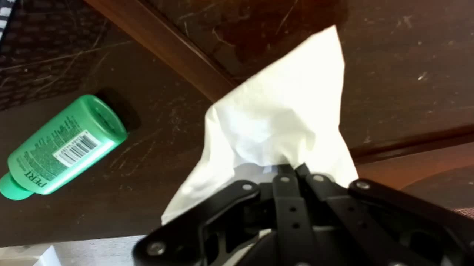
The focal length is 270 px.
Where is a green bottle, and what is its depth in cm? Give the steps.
Position in the image: (64, 147)
Opposite edges: (39, 129), (76, 176)
Span in the image = √((76 − 39)² + (176 − 129)²) = 60 px
Real span ≈ 3.9 cm
Distance from the camera = focal length × real span ÷ span in the image = 270 × 3.9 ÷ 60 = 17.6 cm
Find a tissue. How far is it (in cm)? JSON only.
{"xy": [281, 114], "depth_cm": 13.6}
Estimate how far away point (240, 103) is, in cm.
13.6
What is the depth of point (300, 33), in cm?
16.5
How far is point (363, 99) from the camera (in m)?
0.178
